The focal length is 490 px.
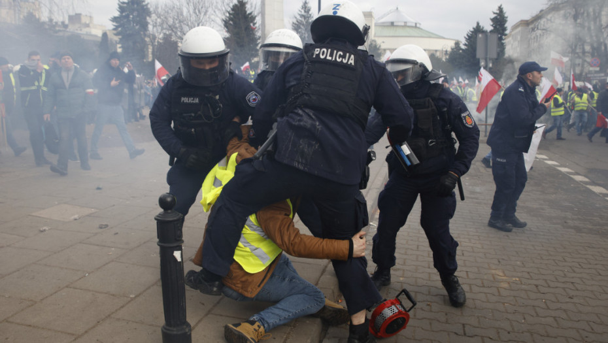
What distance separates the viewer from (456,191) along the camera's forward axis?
8234 millimetres

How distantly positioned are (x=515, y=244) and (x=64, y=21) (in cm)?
2539

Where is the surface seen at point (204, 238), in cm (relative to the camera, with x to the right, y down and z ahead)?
(-60, 41, 298)

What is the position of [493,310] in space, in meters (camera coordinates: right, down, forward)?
(1.43, 1.05, 3.73)

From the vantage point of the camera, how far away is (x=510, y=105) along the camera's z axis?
5.86m

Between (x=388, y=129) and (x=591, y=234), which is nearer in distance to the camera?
(x=388, y=129)

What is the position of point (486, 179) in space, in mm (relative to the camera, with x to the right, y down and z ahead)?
(3445, 160, 9328)

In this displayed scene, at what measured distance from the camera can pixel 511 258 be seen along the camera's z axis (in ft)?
16.2

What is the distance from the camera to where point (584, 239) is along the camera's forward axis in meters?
5.66

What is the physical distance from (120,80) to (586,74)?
38.4 m

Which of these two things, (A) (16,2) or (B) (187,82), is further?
(A) (16,2)

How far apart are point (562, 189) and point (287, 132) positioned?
745cm

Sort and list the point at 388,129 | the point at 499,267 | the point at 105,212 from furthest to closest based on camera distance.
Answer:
the point at 105,212 > the point at 499,267 > the point at 388,129

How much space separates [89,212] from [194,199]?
7.79 feet

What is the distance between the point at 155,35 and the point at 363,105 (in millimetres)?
40948

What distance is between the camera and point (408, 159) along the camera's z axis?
3.52m

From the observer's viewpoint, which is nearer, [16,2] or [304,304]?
[304,304]

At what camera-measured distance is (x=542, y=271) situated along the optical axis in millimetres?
4566

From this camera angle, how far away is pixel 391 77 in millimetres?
2764

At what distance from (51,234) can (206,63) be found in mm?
2470

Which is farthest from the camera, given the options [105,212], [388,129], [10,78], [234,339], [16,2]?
[16,2]

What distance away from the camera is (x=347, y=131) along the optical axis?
265 cm

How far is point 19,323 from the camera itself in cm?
297
